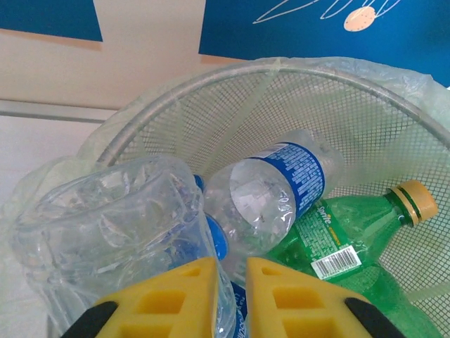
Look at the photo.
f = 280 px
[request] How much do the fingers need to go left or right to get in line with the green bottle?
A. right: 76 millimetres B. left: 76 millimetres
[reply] A
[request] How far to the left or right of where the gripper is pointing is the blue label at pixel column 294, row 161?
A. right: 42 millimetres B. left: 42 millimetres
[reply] A
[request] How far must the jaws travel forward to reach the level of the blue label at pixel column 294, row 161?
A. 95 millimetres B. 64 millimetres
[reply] A
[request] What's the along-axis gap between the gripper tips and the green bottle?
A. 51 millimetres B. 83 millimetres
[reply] B
